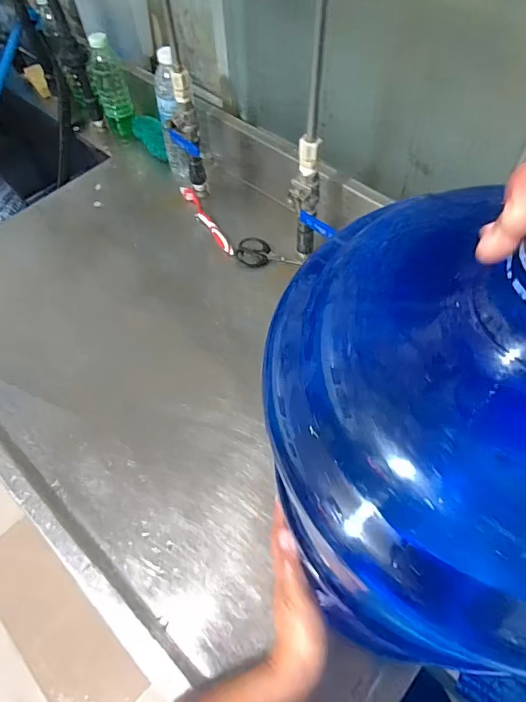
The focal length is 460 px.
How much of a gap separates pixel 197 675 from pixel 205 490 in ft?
0.624

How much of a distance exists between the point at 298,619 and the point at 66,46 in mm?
1015

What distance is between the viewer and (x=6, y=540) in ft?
4.521

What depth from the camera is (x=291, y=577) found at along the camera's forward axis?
379mm

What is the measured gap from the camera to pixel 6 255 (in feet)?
2.459

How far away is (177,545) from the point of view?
0.532 m

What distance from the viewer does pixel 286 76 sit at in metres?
0.767

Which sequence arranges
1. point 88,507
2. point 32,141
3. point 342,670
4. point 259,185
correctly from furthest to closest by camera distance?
point 32,141 → point 259,185 → point 88,507 → point 342,670

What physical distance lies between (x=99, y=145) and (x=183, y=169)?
0.219m

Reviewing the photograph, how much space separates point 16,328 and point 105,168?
39.5 centimetres

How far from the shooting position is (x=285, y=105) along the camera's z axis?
796 mm

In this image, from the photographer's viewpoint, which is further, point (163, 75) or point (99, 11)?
point (99, 11)

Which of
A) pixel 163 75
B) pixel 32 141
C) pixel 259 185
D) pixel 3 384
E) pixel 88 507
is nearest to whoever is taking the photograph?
pixel 88 507

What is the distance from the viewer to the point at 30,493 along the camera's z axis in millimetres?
554

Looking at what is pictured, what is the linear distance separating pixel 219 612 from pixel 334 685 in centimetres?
13.2

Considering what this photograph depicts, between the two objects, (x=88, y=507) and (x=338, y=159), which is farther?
(x=338, y=159)

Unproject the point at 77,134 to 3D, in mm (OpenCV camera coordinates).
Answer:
(-391, -457, 978)

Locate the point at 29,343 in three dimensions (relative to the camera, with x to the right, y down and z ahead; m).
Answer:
(-0.357, -0.012, 0.708)

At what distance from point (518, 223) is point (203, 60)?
98.6 cm

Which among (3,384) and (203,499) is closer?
(203,499)

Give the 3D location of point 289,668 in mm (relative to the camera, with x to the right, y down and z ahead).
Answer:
(21, 244, 356)

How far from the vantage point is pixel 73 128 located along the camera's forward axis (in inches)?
38.08

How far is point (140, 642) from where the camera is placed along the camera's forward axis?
0.469 m
